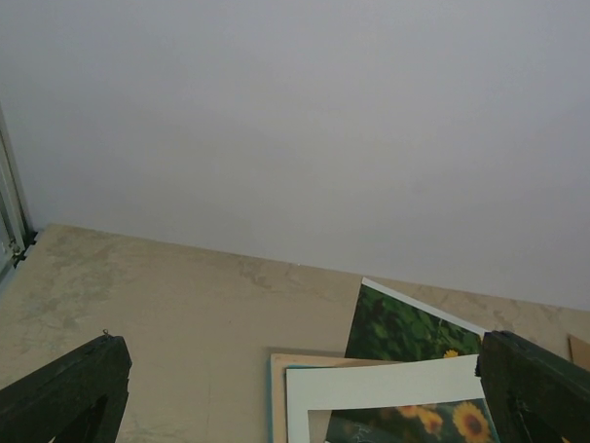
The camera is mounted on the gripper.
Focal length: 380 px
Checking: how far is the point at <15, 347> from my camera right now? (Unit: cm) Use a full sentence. The camera sees the point at <15, 347> at a depth of 43.4 centimeters.
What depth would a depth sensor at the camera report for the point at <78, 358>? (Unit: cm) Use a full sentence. Measured from the camera, the point at <78, 358> is 7.9 centimeters away.
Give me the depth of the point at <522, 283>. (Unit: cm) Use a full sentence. From the viewpoint of this photo, the point at <522, 283> is 70.0 centimeters away.
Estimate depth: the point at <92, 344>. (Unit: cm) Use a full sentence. The point at <92, 344> appears at a camera distance of 8.5 centimeters.
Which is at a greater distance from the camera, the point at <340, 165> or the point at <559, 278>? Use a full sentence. Of the pair the point at <340, 165> and the point at <559, 278>, the one farther out is the point at <559, 278>.
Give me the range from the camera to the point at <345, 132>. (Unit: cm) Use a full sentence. The camera sees the point at <345, 132> at a depth of 47.7 centimeters.
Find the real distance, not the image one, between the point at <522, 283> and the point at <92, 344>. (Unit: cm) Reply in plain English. Straight-line distance, the point at <522, 283> to the point at <92, 344>: 77.8 centimeters.
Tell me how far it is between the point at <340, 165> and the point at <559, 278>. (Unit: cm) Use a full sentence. The actual distance between the point at <340, 165> and the point at <559, 278> is close to 50.0 centimeters.
